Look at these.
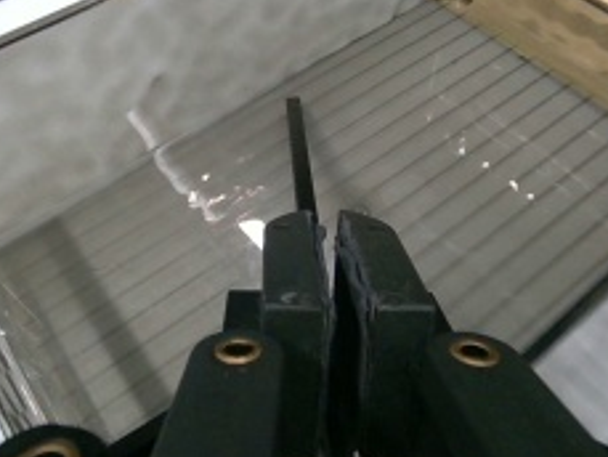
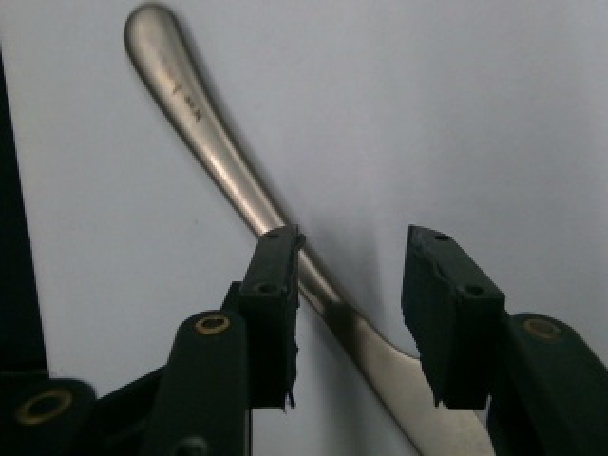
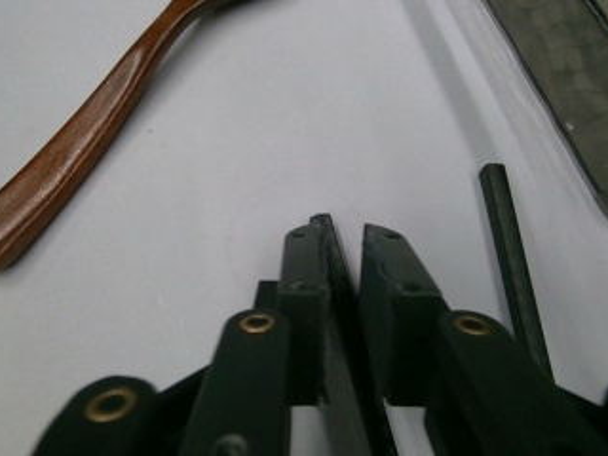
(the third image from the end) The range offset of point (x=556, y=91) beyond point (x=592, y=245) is 4 centimeters.
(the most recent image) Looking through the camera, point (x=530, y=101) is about 14 centimeters away.
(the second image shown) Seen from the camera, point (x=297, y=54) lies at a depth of 13 centimeters.
